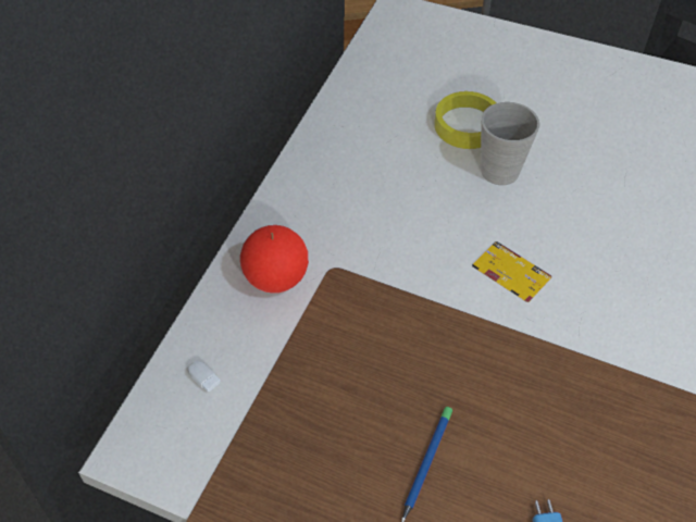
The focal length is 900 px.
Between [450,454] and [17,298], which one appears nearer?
[17,298]

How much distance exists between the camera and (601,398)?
102.3 cm

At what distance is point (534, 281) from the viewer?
112.1 centimetres

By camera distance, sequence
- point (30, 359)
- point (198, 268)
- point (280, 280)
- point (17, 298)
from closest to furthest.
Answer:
point (17, 298)
point (30, 359)
point (280, 280)
point (198, 268)

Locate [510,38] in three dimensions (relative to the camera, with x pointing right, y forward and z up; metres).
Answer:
(0.252, 1.405, 0.345)

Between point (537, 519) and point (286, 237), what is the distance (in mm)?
418

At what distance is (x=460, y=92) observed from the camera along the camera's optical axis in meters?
1.294

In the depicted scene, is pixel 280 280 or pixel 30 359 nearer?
pixel 30 359

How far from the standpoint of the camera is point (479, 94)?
129.3cm

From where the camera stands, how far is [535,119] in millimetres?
1166

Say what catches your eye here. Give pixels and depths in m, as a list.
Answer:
- card [511, 271]: 1.130 m
- cup [504, 153]: 1.160 m
- plug [203, 375]: 1.020 m

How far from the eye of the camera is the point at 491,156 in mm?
1176

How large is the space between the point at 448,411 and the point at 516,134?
0.412 m

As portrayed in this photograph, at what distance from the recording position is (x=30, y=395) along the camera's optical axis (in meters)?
0.955

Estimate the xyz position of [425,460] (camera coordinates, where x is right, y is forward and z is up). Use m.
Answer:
(0.083, 0.964, -0.213)

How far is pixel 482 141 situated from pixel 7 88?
2.065 ft

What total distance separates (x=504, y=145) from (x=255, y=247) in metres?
0.345

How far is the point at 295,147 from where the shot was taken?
125.9 cm
